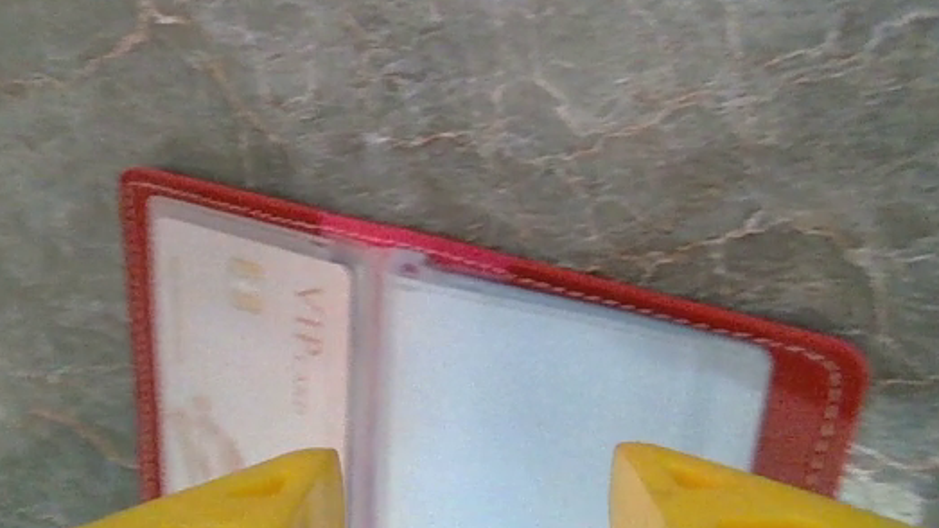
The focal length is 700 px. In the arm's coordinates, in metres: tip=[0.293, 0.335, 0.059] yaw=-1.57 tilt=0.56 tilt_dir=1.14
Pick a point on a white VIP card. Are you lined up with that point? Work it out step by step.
White VIP card: at (250, 315)
Where the gripper would land: (574, 371)
Error right in the picture ~ -0.076 m
Error up in the picture ~ -0.003 m
Picture right, in the arm's axes = (cos(yaw), sin(yaw)) = (cos(-1.57), sin(-1.57)) = (0.001, -1.000)
Picture up, in the arm's axes = (-sin(yaw), cos(yaw)) = (1.000, 0.001)
Move = error right * picture right + error up * picture up = -0.076 * (0.001, -1.000) + (-0.003) * (1.000, 0.001) = (-0.003, 0.076) m
Target = tip + move = (0.293, 0.335) + (-0.003, 0.076) = (0.290, 0.411) m
Length of the move = sqrt((-0.003)**2 + 0.076**2) = 0.076 m
Lined up (within 0.02 m)? 0.076 >= 0.02, so no
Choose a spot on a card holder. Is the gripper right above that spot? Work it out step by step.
Card holder: at (473, 379)
Where the gripper would land: (574, 371)
Error right in the picture ~ -0.020 m
Error up in the picture ~ -0.006 m
Picture right, in the arm's axes = (cos(yaw), sin(yaw)) = (cos(-1.57), sin(-1.57)) = (0.001, -1.000)
Picture up, in the arm's axes = (-sin(yaw), cos(yaw)) = (1.000, 0.001)
Move = error right * picture right + error up * picture up = -0.020 * (0.001, -1.000) + (-0.006) * (1.000, 0.001) = (-0.006, 0.020) m
Target = tip + move = (0.293, 0.335) + (-0.006, 0.020) = (0.287, 0.355) m
Length of the move = sqrt((-0.006)**2 + 0.020**2) = 0.021 m
Lined up (within 0.02 m)? 0.021 >= 0.02, so no
